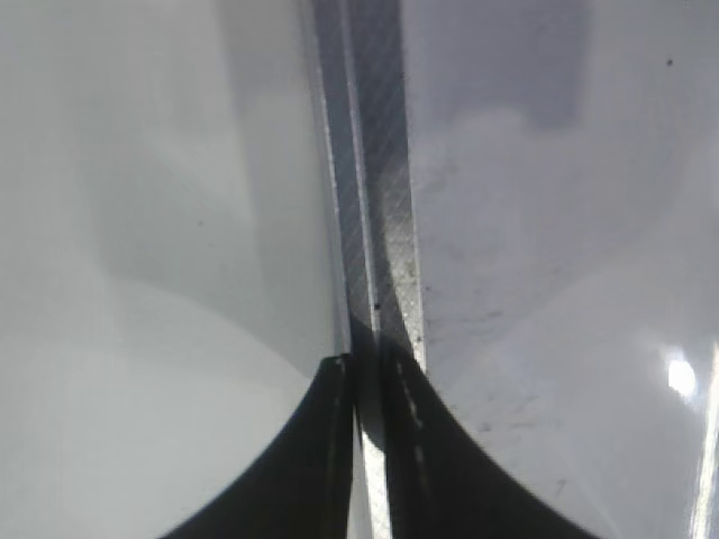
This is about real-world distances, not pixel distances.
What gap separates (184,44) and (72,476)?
0.09 m

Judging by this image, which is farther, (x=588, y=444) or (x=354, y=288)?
(x=588, y=444)

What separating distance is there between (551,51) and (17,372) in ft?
0.39

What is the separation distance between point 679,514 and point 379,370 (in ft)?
0.32

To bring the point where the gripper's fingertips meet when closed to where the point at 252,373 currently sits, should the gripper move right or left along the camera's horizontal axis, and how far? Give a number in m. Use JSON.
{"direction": "left", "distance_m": 0.026}

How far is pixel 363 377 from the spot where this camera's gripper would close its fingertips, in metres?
0.01

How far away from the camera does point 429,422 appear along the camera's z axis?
0.290 feet

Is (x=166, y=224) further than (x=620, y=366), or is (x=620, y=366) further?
(x=620, y=366)

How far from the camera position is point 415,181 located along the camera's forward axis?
4.10 inches

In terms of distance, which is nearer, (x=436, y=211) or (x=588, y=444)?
(x=436, y=211)

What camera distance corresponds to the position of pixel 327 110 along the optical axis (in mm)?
99

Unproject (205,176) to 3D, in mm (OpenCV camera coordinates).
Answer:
(-29, -14, 102)

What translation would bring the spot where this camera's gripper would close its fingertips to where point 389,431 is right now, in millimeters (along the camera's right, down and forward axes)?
(3, -3, -21)

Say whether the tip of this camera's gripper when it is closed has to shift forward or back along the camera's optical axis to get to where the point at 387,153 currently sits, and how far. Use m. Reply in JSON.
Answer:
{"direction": "back", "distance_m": 0.018}

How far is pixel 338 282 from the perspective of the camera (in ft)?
0.36

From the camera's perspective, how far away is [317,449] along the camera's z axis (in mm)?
81

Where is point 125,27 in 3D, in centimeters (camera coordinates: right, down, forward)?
(-3.9, -3.7, 9.2)

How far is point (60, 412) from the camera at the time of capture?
114 mm

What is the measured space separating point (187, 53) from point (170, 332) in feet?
0.18

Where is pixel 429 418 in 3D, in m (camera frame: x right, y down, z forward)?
(0.011, 0.027, 0.090)

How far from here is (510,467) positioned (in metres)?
0.13

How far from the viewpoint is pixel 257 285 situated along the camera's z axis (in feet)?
0.36

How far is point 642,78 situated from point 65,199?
109mm

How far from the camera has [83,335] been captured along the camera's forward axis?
0.11 m
